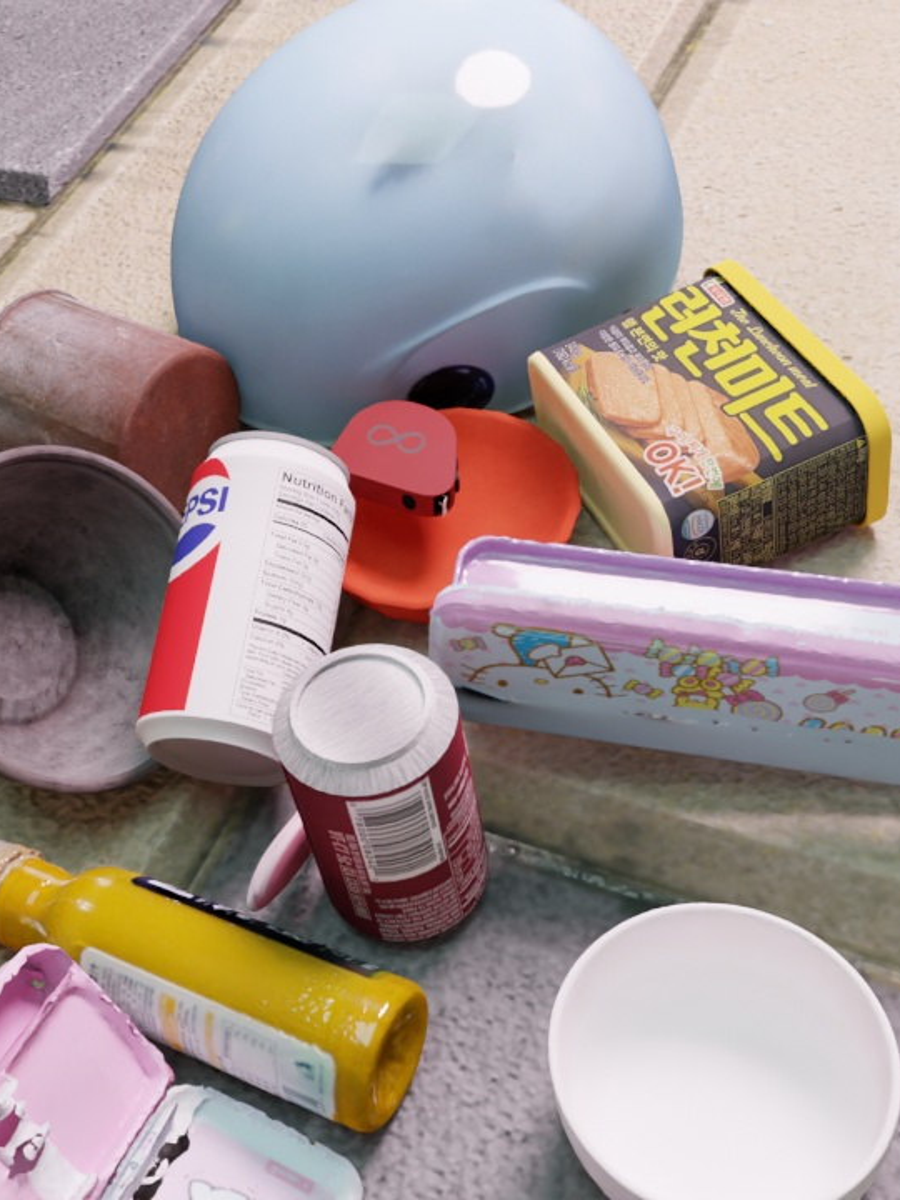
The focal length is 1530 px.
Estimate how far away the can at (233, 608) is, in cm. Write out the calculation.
Opposite edges: (289, 436), (213, 781)
Actual size ≈ 14.4 cm
Apparent size = sqrt((289 - 213)^2 + (781 - 436)^2) = 353 px
Distance = focal length * actual size / apparent size = 1530 * 14.4 / 353 = 62.4 cm
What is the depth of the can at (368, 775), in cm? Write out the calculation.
Opposite edges: (383, 644), (383, 941)
Actual size ≈ 10.6 cm
Apparent size = 941 - 644 = 297 px
Distance = focal length * actual size / apparent size = 1530 * 10.6 / 297 = 54.6 cm
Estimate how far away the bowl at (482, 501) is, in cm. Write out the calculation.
Opposite edges: (356, 510), (581, 510)
Actual size ≈ 10.0 cm
Apparent size = 581 - 356 = 225 px
Distance = focal length * actual size / apparent size = 1530 * 10.0 / 225 = 68.0 cm
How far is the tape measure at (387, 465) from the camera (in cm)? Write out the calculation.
Opposite edges: (332, 450), (457, 450)
Actual size ≈ 5.5 cm
Apparent size = 457 - 332 = 125 px
Distance = focal length * actual size / apparent size = 1530 * 5.5 / 125 = 67.3 cm
